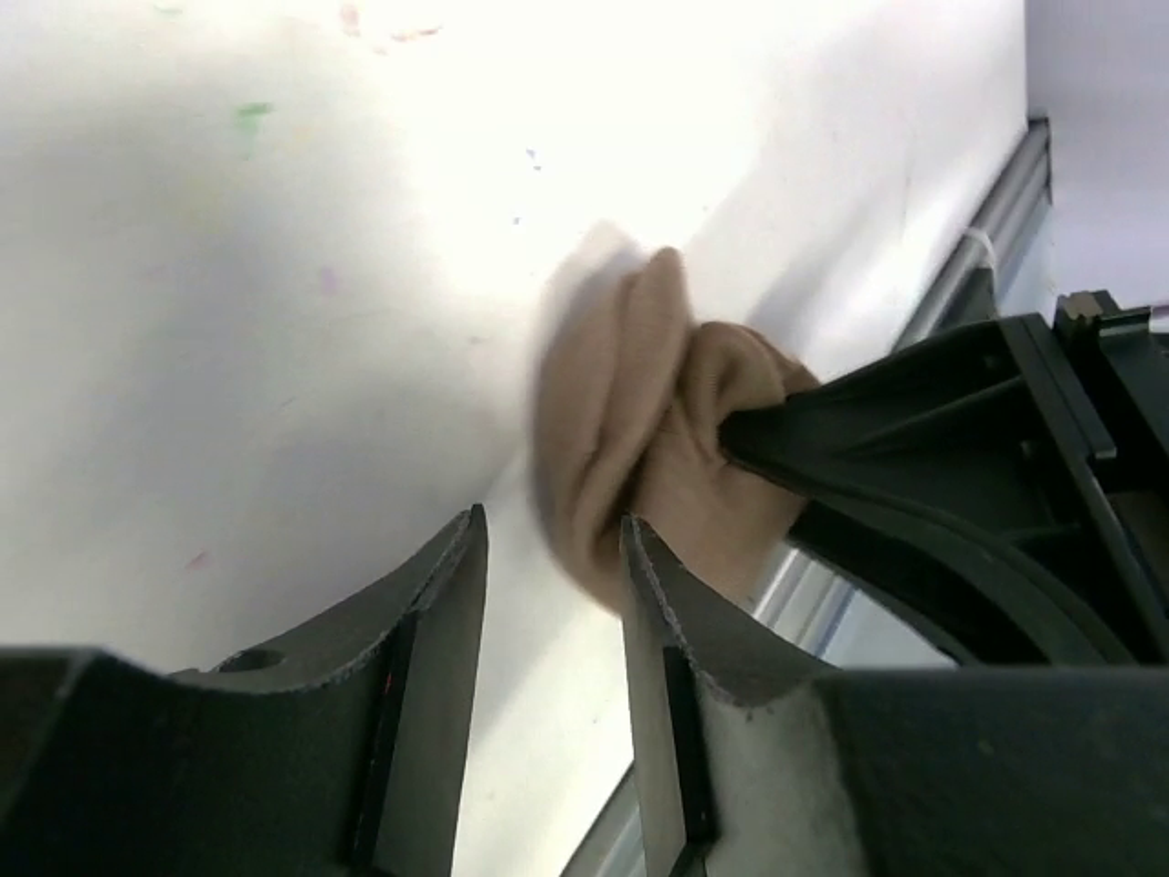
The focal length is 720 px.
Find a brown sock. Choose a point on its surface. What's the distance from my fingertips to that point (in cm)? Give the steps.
Where the fingertips would meet: pixel (553, 528), depth ≈ 14.9 cm
Brown sock: pixel (640, 382), depth ≈ 18.9 cm
Ahead = object depth − fingertip depth = 18.9 − 14.9 = 4.0 cm
Right of the fingertips ≈ 2.1 cm
Down from the fingertips ≈ -3.4 cm
Total distance = √(ahead² + right² + down²) = √(4.0² + 2.1² + (-3.4)²) = 5.7 cm
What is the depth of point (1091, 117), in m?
0.522
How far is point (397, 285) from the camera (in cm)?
15.2
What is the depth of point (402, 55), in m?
0.145
